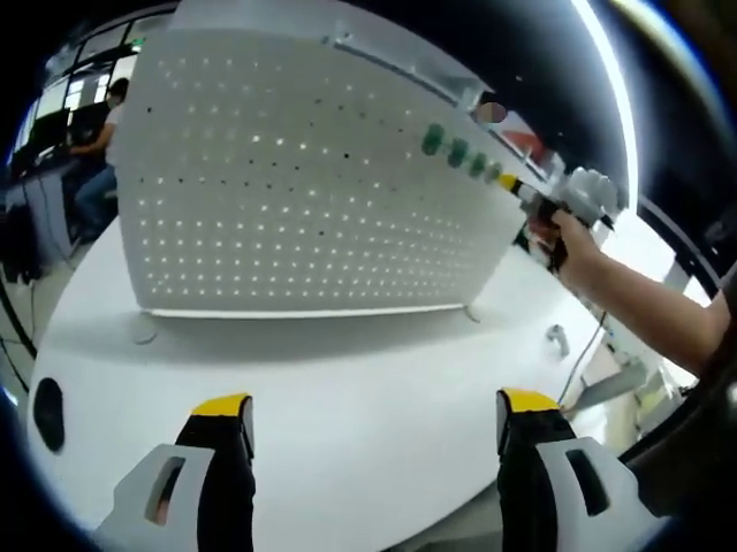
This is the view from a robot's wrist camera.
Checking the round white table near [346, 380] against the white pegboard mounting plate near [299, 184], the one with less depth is the white pegboard mounting plate.
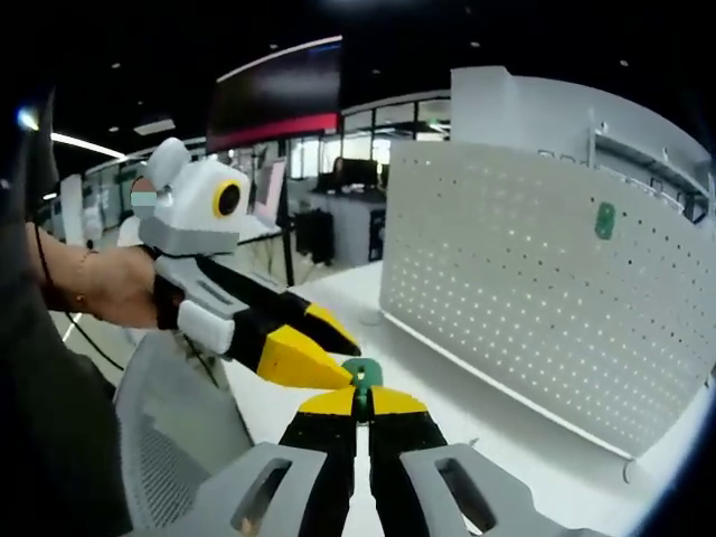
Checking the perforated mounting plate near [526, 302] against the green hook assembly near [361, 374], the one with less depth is the green hook assembly.
